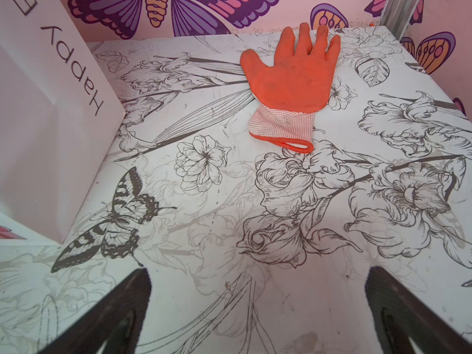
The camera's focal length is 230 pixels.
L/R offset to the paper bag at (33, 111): Left 15.1 centimeters
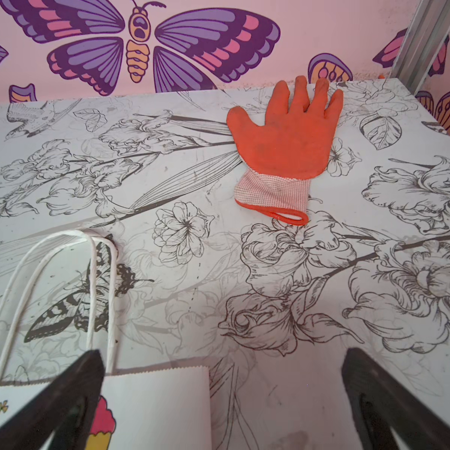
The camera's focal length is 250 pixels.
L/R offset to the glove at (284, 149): Right 6.4 centimeters
